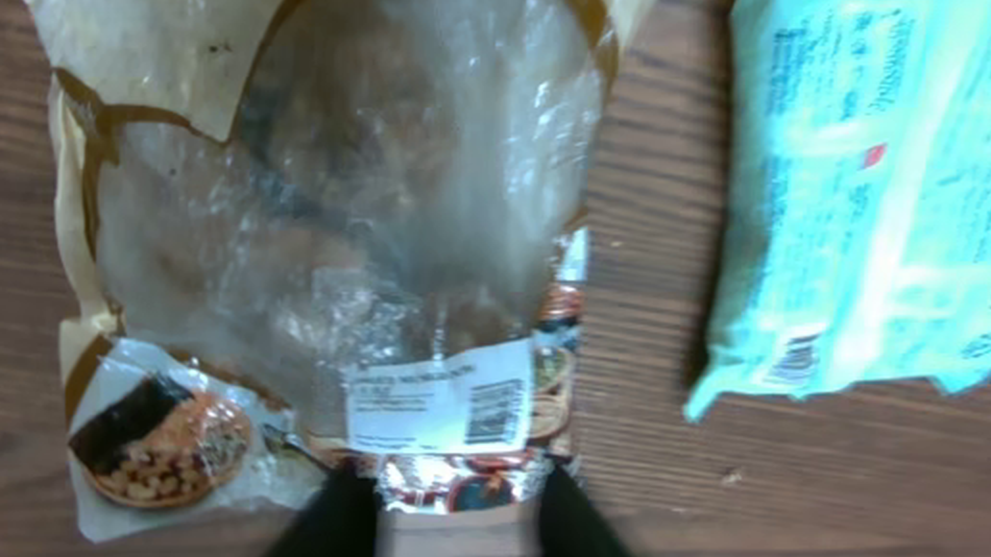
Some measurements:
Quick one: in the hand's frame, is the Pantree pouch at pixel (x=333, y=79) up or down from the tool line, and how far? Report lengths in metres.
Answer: Up: 0.052 metres.
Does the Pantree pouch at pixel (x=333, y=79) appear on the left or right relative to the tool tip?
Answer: Left.
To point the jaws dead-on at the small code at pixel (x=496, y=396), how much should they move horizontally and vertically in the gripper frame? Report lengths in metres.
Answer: Right: 0.017 metres / down: 0.031 metres.
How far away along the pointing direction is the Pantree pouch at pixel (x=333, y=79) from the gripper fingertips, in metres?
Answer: About 0.054 metres.
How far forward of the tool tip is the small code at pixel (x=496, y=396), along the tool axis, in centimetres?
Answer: About 6.4 centimetres.
